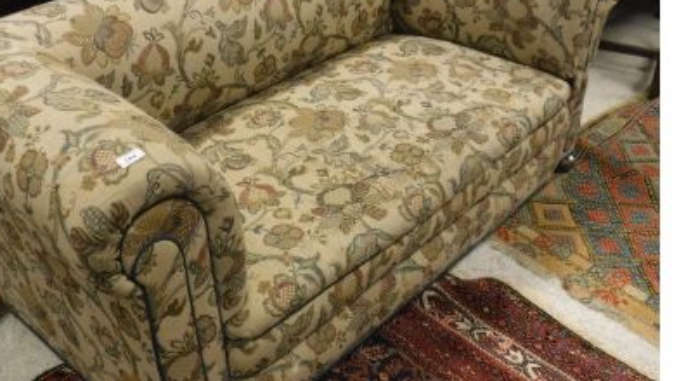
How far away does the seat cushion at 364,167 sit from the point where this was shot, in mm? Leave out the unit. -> 2768
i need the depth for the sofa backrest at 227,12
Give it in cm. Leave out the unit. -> 286.1
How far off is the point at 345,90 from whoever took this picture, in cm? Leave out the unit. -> 305.1
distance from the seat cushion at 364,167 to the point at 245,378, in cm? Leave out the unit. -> 60.6
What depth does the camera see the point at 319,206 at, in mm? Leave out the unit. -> 2656
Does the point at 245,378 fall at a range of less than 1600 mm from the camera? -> No.
